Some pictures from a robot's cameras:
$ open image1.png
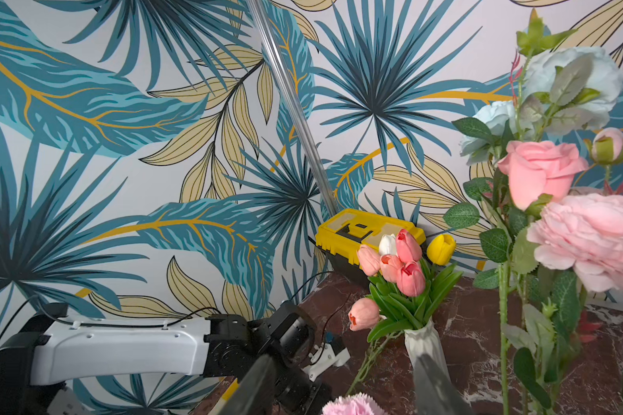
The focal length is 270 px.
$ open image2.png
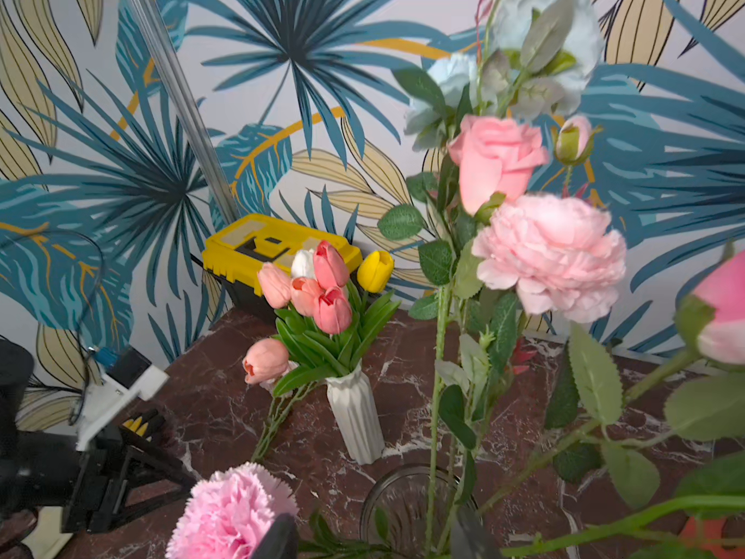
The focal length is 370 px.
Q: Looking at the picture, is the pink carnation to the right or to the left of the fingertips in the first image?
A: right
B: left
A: A
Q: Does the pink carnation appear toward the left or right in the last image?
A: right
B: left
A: B
